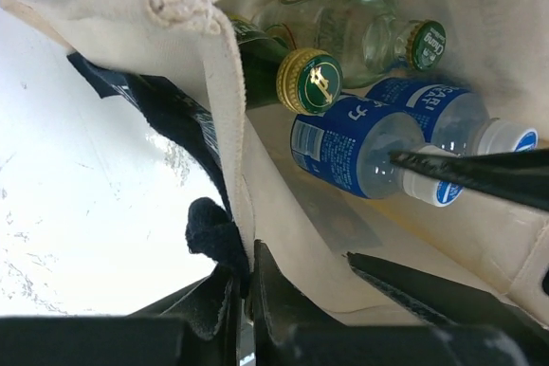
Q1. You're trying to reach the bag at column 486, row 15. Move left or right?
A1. right

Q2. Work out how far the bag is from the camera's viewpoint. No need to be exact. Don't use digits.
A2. twenty centimetres

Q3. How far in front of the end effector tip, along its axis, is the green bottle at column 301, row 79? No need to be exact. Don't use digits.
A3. six centimetres

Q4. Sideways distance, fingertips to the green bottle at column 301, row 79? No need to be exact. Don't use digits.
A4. right: two centimetres

